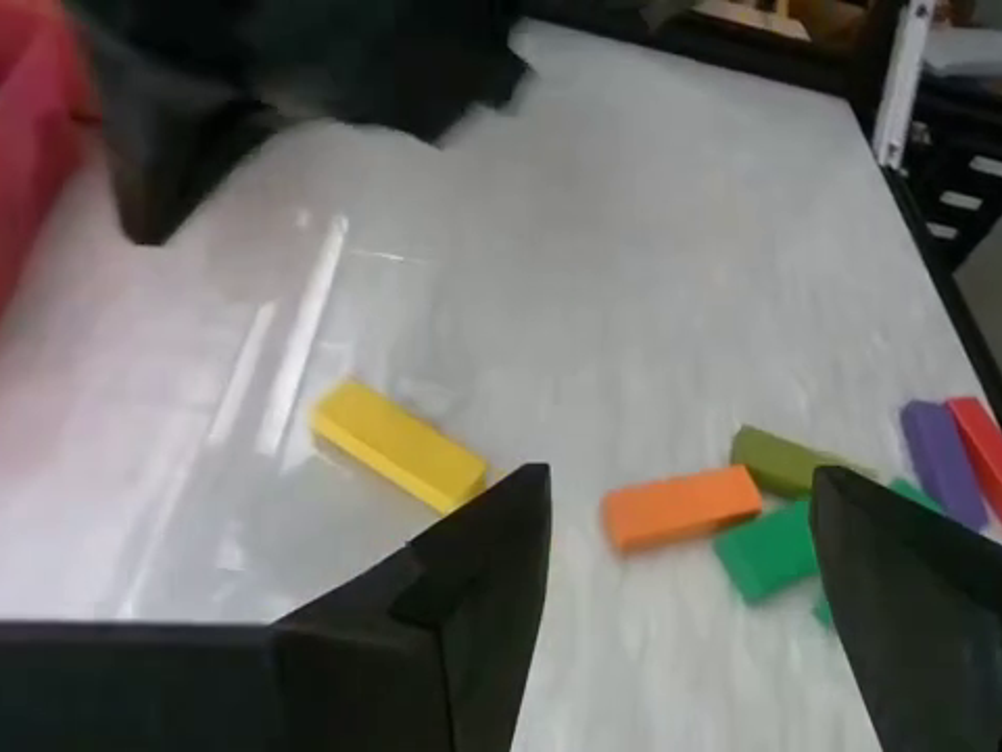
If a detector's box for the yellow bar located at 397,445 landed squarely on the green block located at 765,550, is the box displaced to the left or right of where it belongs?
A. right
B. left
A
From the viewpoint of someone facing the lens, which side is the green block located at 765,550 on when compared to the yellow bar located at 397,445, left or right?
A. right
B. left
B
